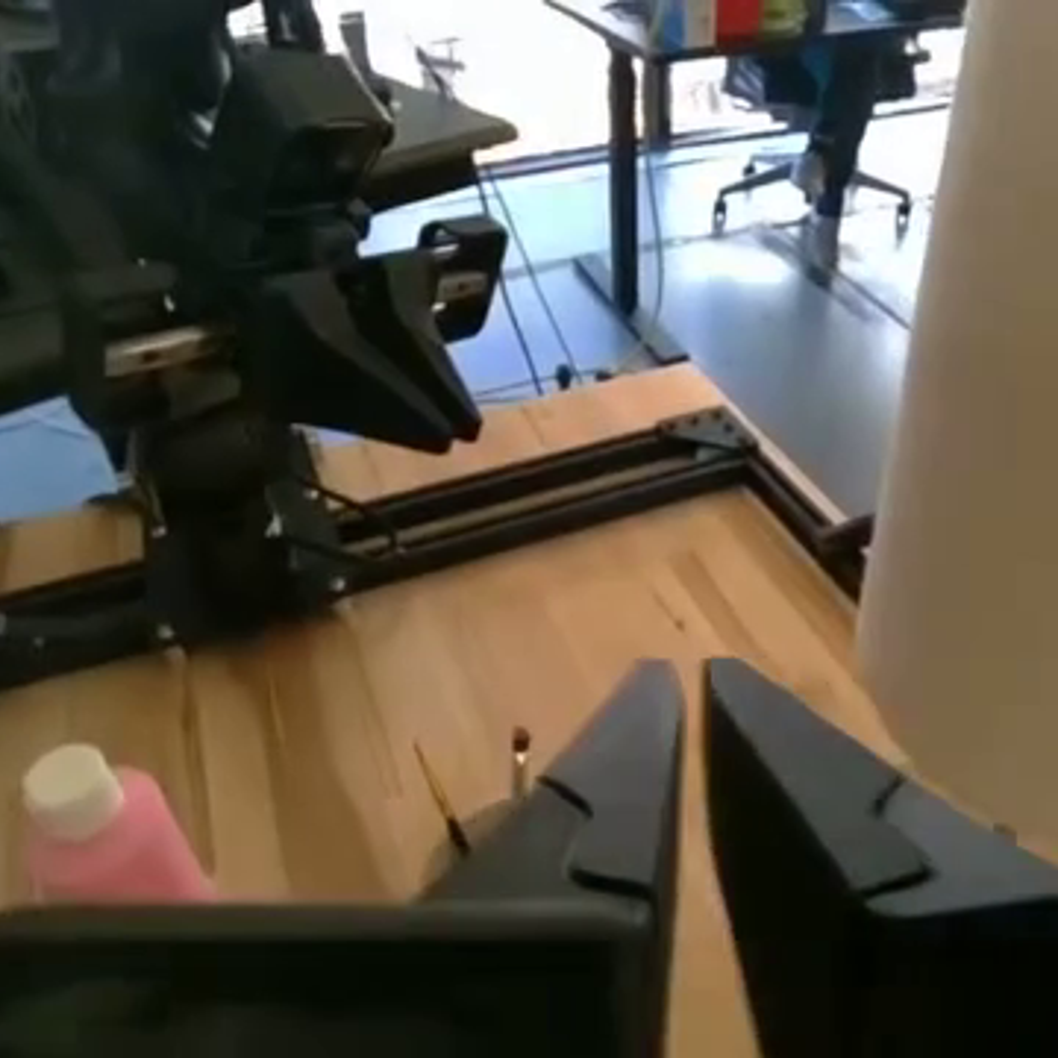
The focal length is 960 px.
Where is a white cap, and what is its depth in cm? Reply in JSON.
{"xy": [74, 792], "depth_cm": 32.9}
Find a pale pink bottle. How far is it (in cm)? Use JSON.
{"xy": [107, 847], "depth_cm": 33.7}
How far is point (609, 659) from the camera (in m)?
0.590
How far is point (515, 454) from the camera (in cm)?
75.8
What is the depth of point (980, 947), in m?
0.044
